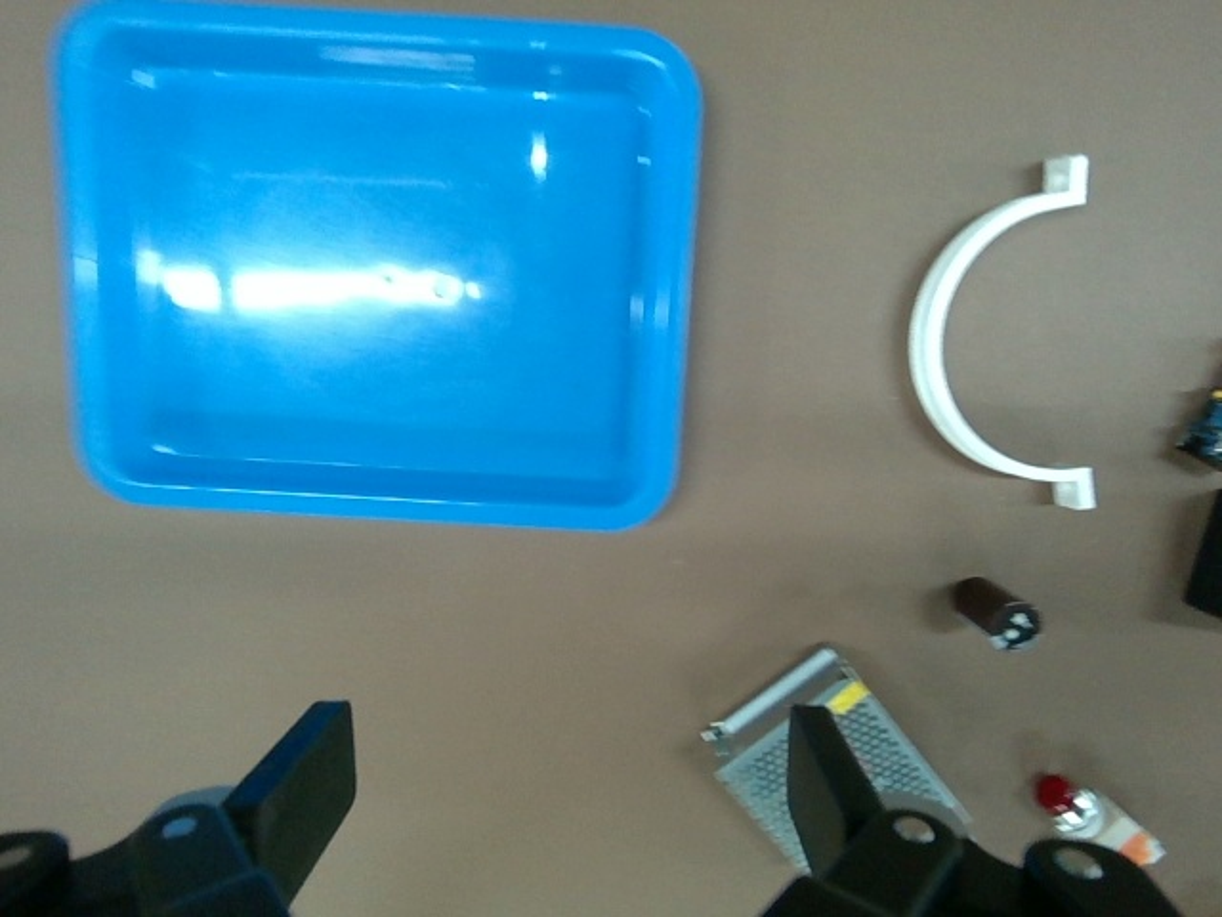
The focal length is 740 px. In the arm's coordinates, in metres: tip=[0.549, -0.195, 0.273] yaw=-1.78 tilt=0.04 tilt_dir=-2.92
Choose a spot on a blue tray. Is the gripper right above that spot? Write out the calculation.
Blue tray: pixel (379, 253)
Where the gripper would land: (591, 519)
Gap right in the picture ≈ -0.117 m
Gap up in the picture ≈ 0.153 m
Picture right, in the arm's axes = (cos(yaw), sin(yaw)) = (cos(-1.78), sin(-1.78)) = (-0.208, -0.978)
Picture up, in the arm's axes = (-sin(yaw), cos(yaw)) = (0.978, -0.208)
Move = gap right × picture right + gap up × picture up = -0.117 × (-0.208, -0.978) + 0.153 × (0.978, -0.208) = (0.174, 0.083) m
Target = tip + move = (0.549, -0.195) + (0.174, 0.083) = (0.723, -0.112) m
Length of the move = √(0.174² + 0.083²) = 0.193 m
Lined up (within 0.02 m)? 0.193 ≥ 0.02, so no
